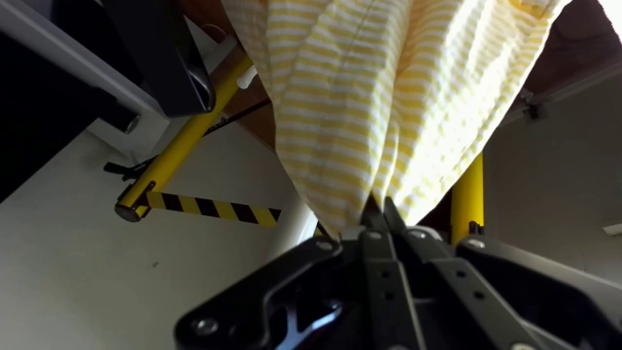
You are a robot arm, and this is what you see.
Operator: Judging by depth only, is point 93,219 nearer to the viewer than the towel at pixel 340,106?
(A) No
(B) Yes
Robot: A
